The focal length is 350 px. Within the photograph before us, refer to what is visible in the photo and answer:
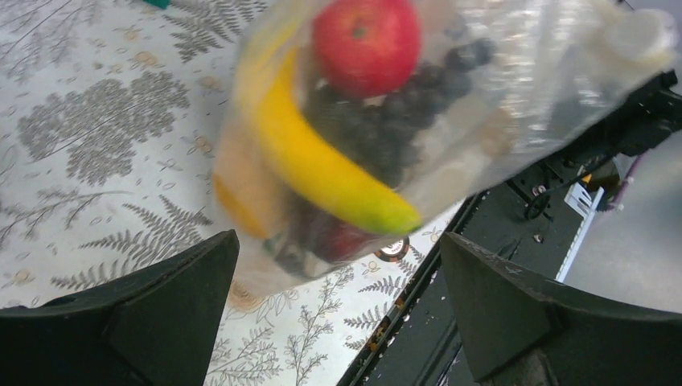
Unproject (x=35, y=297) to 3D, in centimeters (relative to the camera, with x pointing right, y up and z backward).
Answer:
(-22.5, -7.4, -25.1)

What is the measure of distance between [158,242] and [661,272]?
56.8 cm

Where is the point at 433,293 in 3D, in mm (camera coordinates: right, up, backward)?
(88, -95, -337)

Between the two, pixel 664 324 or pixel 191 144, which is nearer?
pixel 664 324

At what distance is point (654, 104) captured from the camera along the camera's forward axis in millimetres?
290

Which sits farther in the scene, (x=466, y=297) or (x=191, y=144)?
(x=191, y=144)

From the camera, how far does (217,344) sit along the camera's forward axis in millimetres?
276

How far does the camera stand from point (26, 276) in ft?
0.827

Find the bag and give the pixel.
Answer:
[498,88]

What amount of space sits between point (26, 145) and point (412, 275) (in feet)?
1.136

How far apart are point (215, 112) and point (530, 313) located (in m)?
0.309

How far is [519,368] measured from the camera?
0.274 ft

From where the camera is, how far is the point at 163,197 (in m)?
0.291

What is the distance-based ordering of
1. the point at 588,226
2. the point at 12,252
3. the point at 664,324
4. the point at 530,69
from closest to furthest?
1. the point at 664,324
2. the point at 530,69
3. the point at 12,252
4. the point at 588,226

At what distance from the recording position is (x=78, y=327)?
6.0 centimetres

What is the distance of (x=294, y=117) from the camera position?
15.6 centimetres

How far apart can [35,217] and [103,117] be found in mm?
94

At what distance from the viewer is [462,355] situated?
328mm
